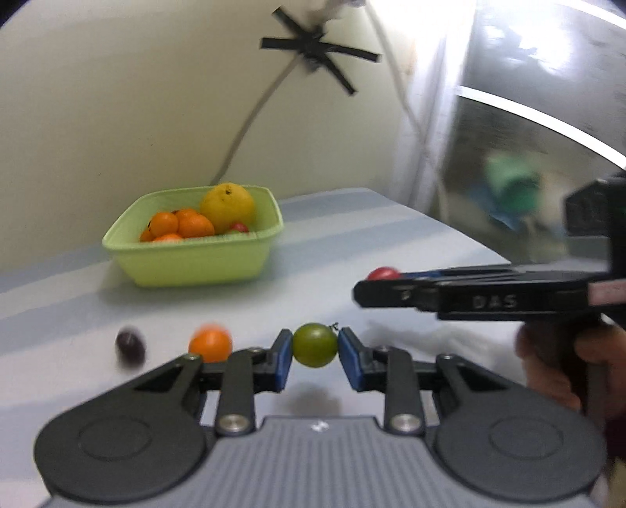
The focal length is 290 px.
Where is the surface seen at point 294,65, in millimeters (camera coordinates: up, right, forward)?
(301, -36, 355)

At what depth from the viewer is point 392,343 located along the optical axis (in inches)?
8.85

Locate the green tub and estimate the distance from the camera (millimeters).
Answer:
(196, 262), 232 millimeters

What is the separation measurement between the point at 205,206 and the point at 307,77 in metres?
0.258

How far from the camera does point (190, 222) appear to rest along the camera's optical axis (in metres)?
0.281

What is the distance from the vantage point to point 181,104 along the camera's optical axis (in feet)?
0.977

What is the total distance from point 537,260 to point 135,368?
2.099 ft

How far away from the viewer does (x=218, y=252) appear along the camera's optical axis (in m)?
0.230

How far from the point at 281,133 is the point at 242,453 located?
1.443ft

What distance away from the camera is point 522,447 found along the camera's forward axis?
0.041 metres

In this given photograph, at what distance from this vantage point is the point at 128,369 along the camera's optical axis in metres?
0.167

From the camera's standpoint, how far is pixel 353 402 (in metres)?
0.177

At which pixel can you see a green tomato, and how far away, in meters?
(315, 344), 0.142 meters

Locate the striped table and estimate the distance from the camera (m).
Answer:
(391, 235), 0.395 m

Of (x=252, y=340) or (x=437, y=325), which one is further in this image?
(x=437, y=325)

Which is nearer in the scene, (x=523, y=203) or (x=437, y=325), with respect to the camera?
(x=437, y=325)

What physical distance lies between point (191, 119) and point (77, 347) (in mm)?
300

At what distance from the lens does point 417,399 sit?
6.9 cm

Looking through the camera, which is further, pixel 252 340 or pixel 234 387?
pixel 252 340

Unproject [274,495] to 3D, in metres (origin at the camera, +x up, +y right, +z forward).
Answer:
(-0.038, -0.008, 0.037)
